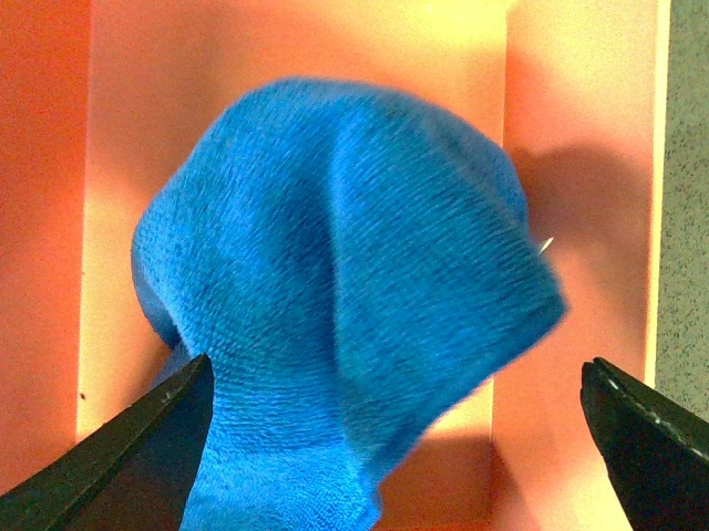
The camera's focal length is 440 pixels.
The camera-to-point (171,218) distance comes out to 13.2 cm.
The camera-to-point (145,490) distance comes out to 7.5 cm.
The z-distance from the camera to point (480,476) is 23.6 cm.
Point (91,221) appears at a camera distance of 20.6 cm.
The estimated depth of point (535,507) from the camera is 18.9 cm.
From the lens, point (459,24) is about 23.8 cm away.
